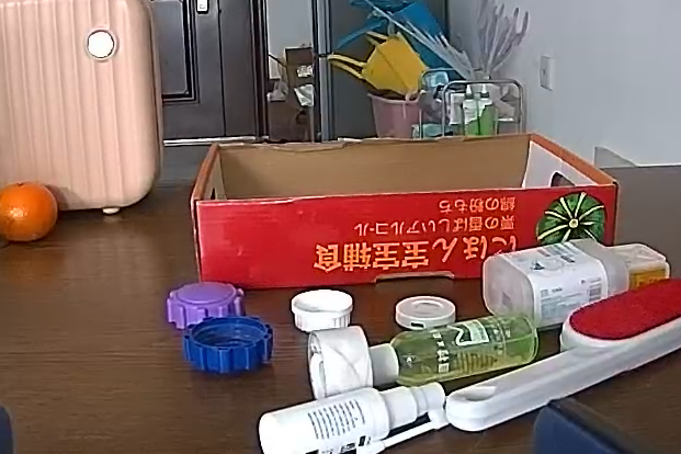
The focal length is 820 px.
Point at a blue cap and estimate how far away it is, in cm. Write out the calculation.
Pixel: (239, 342)
Edge pixels: (183, 344), (272, 344)
Size in the image = 272 - 183 = 89 px
Real size: about 5.3 cm
Depth = focal length * real size / size in the image = 820 * 5.3 / 89 = 48.8 cm
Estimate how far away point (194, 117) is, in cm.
520.9
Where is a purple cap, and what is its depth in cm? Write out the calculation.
Pixel: (197, 303)
Edge pixels: (165, 312), (241, 291)
Size in the image = sqrt((241 - 165)^2 + (312 - 291)^2) = 79 px
Real size: about 5.5 cm
Depth = focal length * real size / size in the image = 820 * 5.5 / 79 = 57.1 cm
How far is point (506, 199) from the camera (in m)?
0.60
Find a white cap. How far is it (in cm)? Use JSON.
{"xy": [313, 303], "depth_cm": 55.0}
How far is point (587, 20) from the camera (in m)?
1.88
